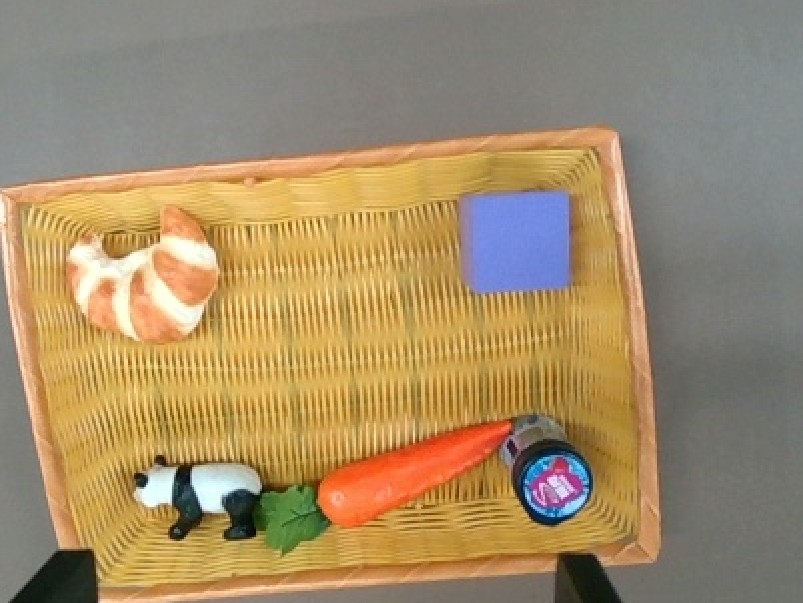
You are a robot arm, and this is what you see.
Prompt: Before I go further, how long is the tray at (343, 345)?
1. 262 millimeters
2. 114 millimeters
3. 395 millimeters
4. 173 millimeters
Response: 3. 395 millimeters

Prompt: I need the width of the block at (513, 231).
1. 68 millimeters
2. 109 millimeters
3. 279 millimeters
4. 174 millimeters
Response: 1. 68 millimeters

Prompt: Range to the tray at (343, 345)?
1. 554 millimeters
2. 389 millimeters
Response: 1. 554 millimeters

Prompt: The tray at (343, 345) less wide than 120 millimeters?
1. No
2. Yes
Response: 1. No

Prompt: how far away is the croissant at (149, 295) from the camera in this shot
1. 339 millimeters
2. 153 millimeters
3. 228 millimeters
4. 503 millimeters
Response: 4. 503 millimeters

